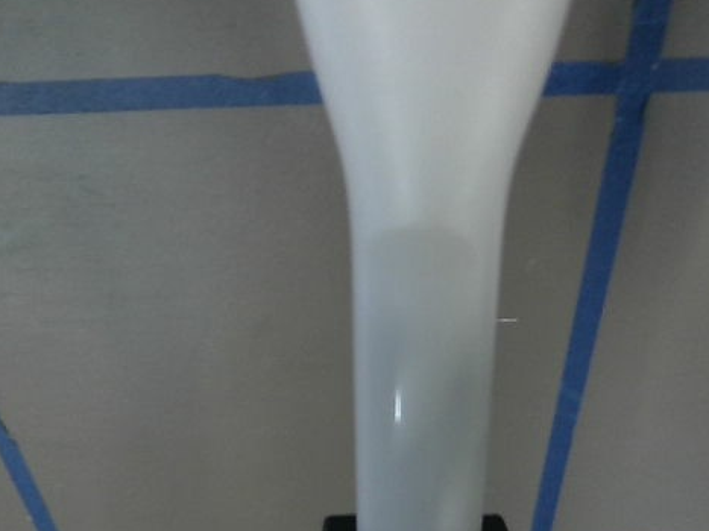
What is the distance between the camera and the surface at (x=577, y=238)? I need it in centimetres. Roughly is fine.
24 cm

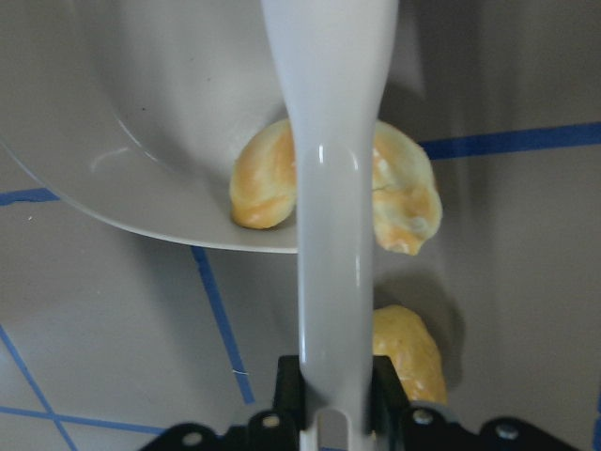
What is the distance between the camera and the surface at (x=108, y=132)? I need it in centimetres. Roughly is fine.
24 cm

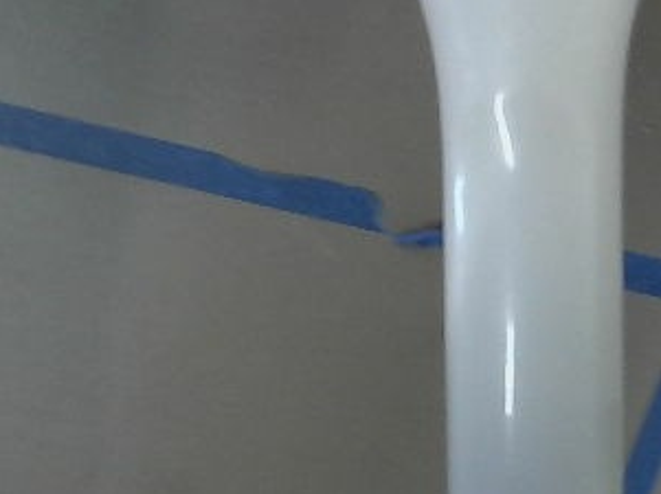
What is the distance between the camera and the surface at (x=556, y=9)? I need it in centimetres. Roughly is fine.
11 cm

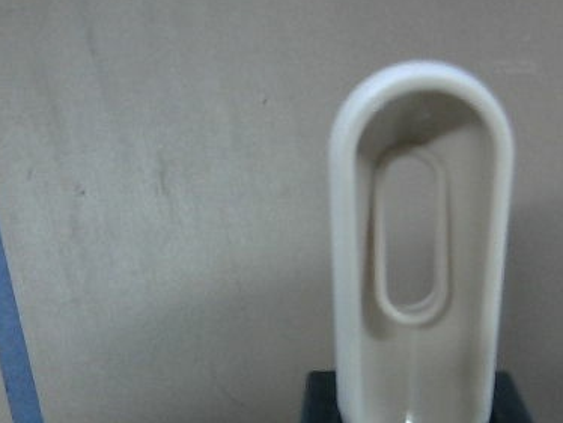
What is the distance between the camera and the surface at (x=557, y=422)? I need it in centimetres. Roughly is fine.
21 cm

